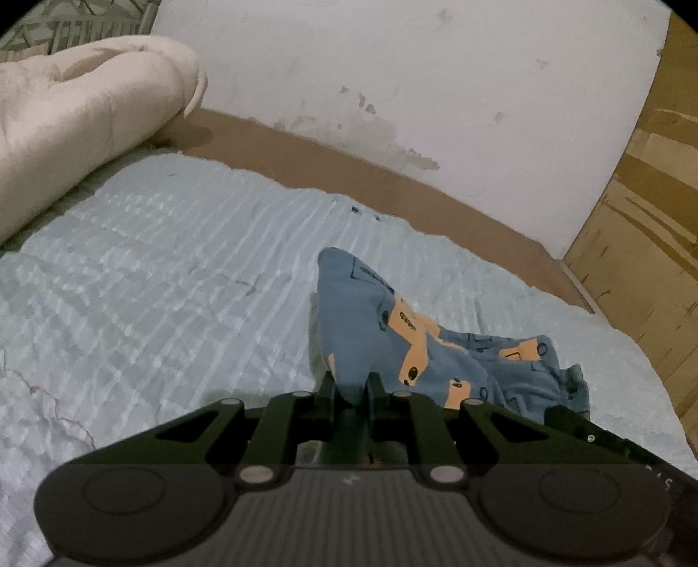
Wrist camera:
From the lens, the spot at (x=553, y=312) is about 50.1 cm away.
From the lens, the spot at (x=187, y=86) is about 56.8 cm away.
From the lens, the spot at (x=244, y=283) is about 30.6 cm away.
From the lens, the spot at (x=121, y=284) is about 24.2 cm away.
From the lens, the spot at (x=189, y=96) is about 58.9 cm away.
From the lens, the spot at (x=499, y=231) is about 112.4 cm away.
